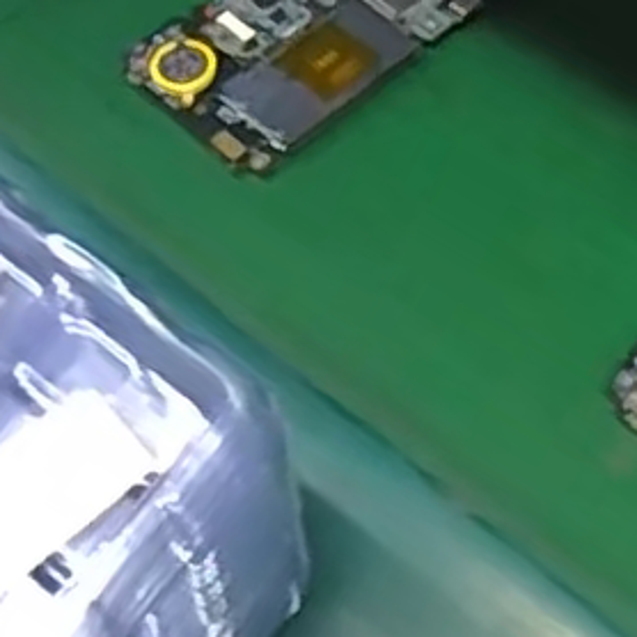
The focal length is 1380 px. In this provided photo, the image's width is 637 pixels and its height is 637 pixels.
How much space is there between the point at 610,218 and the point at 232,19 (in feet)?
0.446

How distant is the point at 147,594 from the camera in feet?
0.844

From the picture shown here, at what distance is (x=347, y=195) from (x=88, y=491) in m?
0.161

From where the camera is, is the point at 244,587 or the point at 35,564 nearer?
the point at 35,564

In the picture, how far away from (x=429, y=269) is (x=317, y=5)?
0.105 meters

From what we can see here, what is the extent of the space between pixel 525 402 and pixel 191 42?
6.24 inches

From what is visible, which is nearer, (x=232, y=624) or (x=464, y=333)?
(x=232, y=624)

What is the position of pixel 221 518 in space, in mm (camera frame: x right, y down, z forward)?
(-18, 37, 267)

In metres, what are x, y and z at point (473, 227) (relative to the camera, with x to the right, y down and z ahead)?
(0.045, -0.026, 0.400)

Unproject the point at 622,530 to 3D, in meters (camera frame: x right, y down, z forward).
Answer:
(0.075, 0.051, 0.344)

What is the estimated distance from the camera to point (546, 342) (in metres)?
0.377

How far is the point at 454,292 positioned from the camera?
38.6 cm

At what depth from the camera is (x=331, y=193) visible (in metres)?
0.406

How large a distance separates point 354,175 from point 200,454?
0.545 ft

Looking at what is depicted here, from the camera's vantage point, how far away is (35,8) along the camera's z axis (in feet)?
1.470

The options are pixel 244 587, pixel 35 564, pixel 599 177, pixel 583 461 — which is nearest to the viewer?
pixel 35 564

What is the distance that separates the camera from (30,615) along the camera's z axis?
0.838 feet

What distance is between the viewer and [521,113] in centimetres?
42.1

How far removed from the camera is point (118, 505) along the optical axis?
0.871ft

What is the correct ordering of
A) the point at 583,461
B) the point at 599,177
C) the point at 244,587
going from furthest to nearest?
the point at 599,177 → the point at 583,461 → the point at 244,587

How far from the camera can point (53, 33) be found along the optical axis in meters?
0.442

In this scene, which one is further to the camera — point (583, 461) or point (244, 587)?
point (583, 461)

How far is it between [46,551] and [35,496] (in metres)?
0.012
